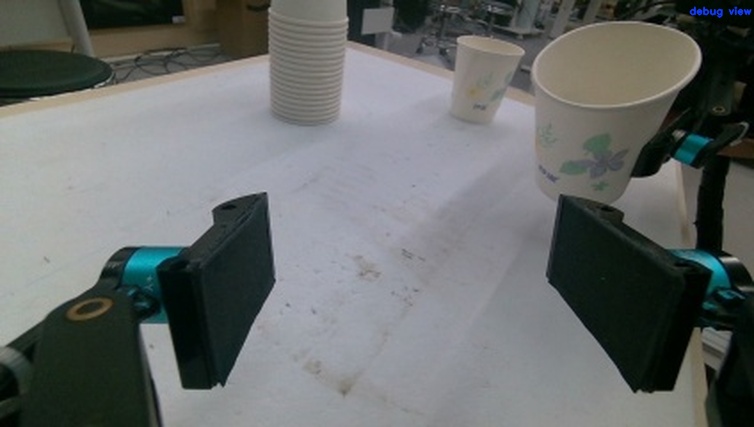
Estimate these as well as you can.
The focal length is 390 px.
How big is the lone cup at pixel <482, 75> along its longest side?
roughly 9.9 centimetres
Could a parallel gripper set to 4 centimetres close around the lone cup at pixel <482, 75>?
no
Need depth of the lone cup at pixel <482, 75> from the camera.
roughly 40.6 centimetres
